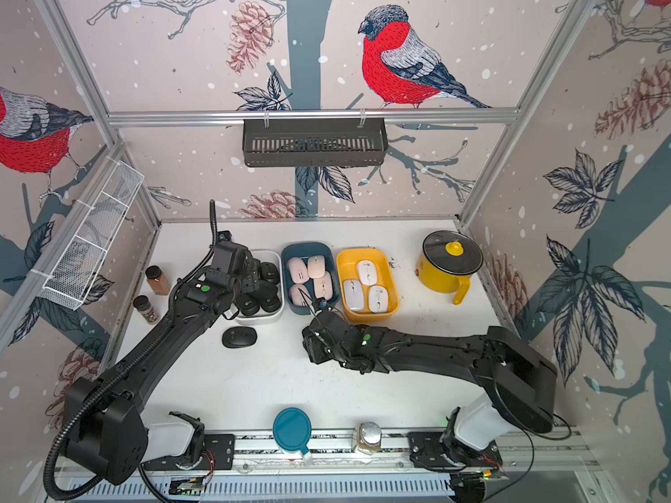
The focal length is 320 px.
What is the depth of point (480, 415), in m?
0.550
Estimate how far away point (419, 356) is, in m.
0.538
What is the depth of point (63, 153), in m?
0.811
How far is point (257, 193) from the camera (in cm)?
119.6
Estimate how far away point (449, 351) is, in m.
0.507
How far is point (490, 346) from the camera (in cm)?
48.9
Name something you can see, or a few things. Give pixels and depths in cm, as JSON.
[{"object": "black mouse", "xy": [269, 302], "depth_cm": 97.2}, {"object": "small glass jar silver lid", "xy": [370, 434], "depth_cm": 67.4}, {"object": "black mouse", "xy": [233, 337], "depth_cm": 90.4}, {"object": "dark spice bottle", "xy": [140, 302], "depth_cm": 89.3}, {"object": "black hanging wire basket", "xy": [299, 142], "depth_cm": 106.9}, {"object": "teal round lid container", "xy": [292, 426], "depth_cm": 71.5}]
